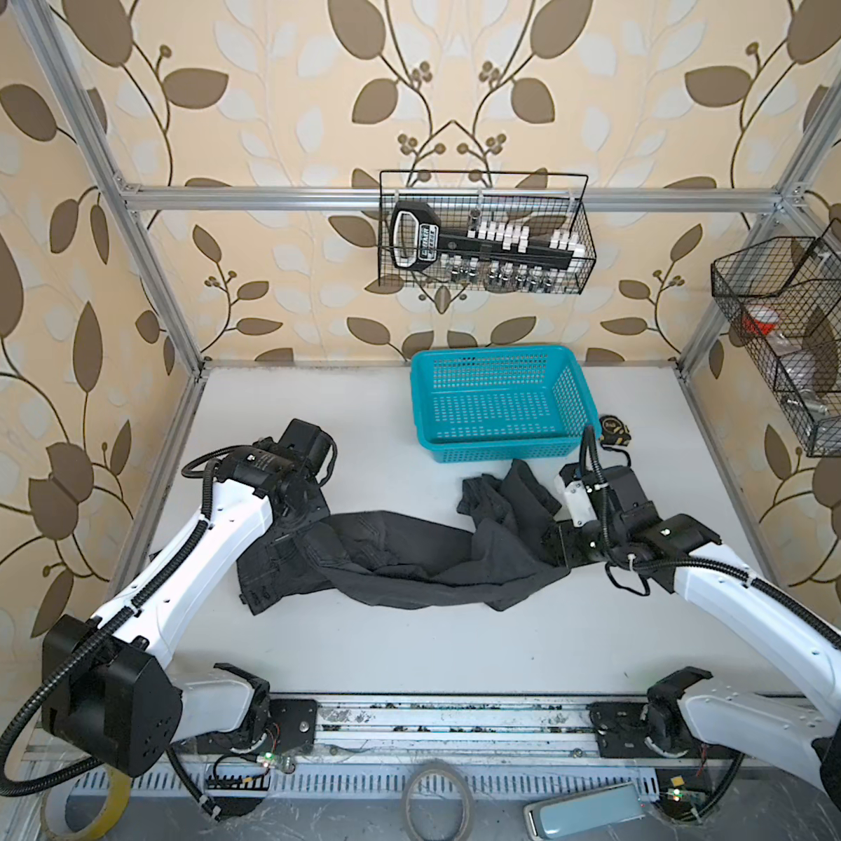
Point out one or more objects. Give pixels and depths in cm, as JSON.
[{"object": "red white small item", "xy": [762, 322], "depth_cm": 82.3}, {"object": "grey tape ring", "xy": [438, 763], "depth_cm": 73.5}, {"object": "black white tool set", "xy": [418, 241], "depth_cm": 86.5}]
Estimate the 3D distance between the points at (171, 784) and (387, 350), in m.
0.887
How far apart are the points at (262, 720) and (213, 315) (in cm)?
82.4
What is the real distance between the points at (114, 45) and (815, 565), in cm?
139.9
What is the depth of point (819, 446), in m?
0.678
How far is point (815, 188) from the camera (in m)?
0.887
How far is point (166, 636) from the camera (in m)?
0.428
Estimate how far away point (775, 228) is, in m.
0.956
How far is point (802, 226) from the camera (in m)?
0.866
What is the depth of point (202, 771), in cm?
72.8
